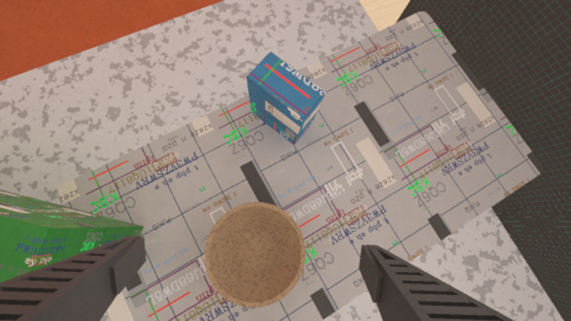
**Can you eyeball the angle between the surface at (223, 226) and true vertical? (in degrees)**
28°

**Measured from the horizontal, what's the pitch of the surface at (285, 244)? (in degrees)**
55°

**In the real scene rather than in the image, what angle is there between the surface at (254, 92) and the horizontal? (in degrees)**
90°

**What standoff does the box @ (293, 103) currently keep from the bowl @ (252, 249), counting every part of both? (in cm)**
7.4 centimeters

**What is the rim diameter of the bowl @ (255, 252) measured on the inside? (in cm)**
8.3 centimeters

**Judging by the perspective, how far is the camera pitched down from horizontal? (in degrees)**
77°

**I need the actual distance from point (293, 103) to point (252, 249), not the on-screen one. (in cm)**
15.1 centimeters

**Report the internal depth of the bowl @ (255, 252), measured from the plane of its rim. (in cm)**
3.4 centimeters

